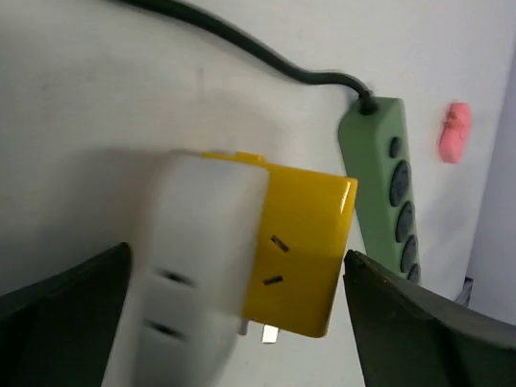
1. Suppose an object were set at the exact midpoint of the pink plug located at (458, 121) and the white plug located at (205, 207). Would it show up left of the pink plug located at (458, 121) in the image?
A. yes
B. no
A. yes
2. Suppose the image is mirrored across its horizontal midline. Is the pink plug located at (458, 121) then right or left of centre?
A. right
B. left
A. right
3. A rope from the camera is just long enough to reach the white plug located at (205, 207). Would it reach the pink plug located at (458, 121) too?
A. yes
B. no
B. no
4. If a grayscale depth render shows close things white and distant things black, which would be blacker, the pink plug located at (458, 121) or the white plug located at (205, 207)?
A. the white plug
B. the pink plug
B. the pink plug
